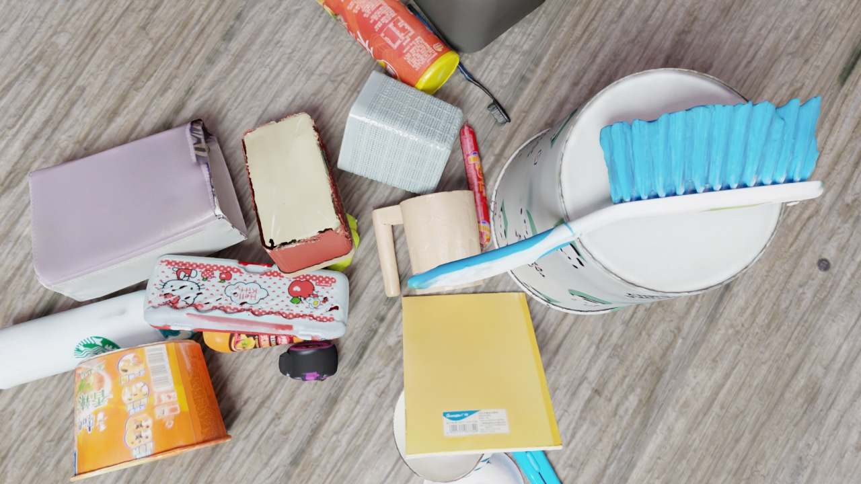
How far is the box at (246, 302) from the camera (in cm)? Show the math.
Endpoints: (146, 289), (348, 305)
True size ≈ 20.9 cm
Apparent size = √((348 − 146)² + (305 − 289)²) = 203 px
Focal length ≈ 620 px
Distance from the camera = focal length × true size / apparent size = 620 × 20.9 / 203 = 63.8 cm
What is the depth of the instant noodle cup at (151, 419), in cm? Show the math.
Endpoints: (71, 478), (230, 437)
True size ≈ 17.0 cm
Apparent size = √((230 − 71)² + (478 − 437)²) = 164 px
Distance from the camera = focal length × true size / apparent size = 620 × 17.0 / 164 = 64.3 cm
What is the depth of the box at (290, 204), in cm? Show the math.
Endpoints: (271, 122), (317, 270)
True size ≈ 16.4 cm
Apparent size = √((317 − 271)² + (270 − 122)²) = 155 px
Distance from the camera = focal length × true size / apparent size = 620 × 16.4 / 155 = 65.6 cm
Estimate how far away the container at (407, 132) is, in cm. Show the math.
Endpoints: (347, 116), (449, 158)
True size ≈ 12.1 cm
Apparent size = √((449 − 347)² + (158 − 116)²) = 110 px
Distance from the camera = focal length × true size / apparent size = 620 × 12.1 / 110 = 68.2 cm
